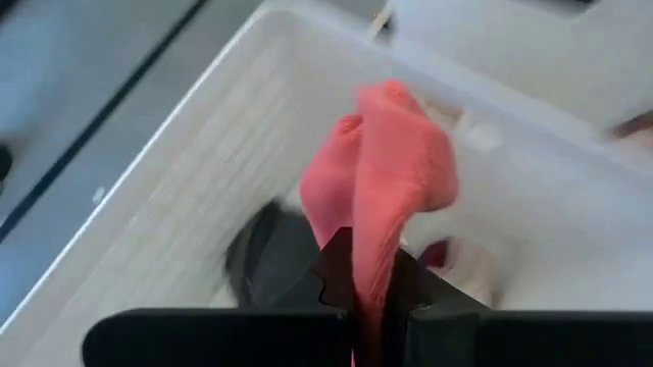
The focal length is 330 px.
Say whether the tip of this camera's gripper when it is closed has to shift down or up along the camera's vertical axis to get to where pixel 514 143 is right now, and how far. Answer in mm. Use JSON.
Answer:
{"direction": "up", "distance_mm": 47}

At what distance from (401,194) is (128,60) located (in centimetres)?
195.6

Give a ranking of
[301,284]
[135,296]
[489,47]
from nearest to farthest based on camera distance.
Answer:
[301,284] → [135,296] → [489,47]

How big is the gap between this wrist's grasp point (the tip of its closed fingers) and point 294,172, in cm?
29.9

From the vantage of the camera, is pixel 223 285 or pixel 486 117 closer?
pixel 486 117

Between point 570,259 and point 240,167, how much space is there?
0.950 feet

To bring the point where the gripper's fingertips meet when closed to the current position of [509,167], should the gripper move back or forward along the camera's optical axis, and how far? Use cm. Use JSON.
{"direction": "forward", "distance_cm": 12.7}

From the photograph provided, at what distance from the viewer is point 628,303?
18.8 cm

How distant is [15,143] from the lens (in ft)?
5.238

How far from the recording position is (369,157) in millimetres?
96

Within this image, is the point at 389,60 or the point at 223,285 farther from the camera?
the point at 223,285

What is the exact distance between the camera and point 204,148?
0.256 meters

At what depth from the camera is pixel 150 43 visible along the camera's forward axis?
1.641 meters

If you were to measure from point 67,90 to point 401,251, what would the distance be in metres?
2.106

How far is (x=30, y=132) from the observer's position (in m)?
1.603

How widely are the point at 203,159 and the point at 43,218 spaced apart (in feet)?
5.552

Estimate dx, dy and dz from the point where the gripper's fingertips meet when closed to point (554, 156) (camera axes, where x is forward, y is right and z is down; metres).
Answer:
(0.091, 0.128, -0.037)

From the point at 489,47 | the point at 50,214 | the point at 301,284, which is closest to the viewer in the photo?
the point at 301,284

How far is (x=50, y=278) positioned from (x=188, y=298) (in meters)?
0.157

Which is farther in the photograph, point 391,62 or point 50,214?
point 50,214

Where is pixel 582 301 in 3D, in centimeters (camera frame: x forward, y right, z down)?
(22.4, 17.3, 7.9)

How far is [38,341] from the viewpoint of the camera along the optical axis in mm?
217

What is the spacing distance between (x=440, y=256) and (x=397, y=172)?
0.273m

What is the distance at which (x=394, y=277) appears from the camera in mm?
71

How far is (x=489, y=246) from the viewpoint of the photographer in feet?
1.128

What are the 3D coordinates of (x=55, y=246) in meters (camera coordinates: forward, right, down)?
(1.421, -1.188, 0.260)

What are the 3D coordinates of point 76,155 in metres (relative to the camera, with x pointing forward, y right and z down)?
(1.528, -1.181, -0.146)
